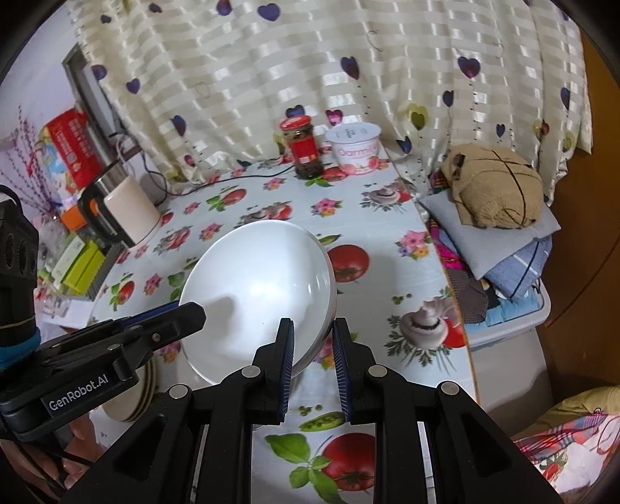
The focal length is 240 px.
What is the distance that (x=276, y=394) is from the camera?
71mm

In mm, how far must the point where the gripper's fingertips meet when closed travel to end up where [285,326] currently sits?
22

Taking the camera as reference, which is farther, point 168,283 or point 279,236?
point 168,283

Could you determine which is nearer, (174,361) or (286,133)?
(174,361)

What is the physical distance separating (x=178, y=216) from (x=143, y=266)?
175 mm

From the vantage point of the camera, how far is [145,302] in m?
0.387

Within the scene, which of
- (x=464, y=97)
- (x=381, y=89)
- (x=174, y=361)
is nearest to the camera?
(x=174, y=361)

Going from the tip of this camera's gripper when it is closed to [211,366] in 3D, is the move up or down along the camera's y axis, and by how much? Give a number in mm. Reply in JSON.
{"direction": "down", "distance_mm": 29}

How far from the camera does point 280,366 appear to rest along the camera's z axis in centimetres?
8.3

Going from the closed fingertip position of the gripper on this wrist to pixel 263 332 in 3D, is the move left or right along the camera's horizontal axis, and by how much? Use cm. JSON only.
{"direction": "left", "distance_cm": 3.5}

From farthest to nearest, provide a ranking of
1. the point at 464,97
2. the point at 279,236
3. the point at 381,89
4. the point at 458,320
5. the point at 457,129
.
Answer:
the point at 457,129
the point at 464,97
the point at 381,89
the point at 458,320
the point at 279,236

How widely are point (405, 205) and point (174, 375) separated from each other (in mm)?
446

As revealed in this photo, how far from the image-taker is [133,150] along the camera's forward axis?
1.846 ft

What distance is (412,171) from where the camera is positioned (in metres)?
0.568

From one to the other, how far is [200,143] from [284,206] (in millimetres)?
324

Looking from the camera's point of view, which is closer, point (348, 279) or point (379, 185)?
point (348, 279)

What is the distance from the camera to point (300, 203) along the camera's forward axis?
44.6cm

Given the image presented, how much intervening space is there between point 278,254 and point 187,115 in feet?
1.719

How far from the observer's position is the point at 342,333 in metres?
0.106

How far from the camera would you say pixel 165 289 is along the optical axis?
393mm

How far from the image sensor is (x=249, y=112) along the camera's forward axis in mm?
494

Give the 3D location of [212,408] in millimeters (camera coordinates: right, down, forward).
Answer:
(-31, 47, 63)

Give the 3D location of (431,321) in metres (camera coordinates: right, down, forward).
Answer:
(0.138, 0.066, 0.240)

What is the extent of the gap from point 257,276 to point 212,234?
0.328 m

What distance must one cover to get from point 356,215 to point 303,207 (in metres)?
0.106

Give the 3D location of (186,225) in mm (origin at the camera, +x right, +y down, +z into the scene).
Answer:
(-298, -92, 518)

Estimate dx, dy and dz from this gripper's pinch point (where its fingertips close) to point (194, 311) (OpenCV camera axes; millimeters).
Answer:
(-73, -7, 5)
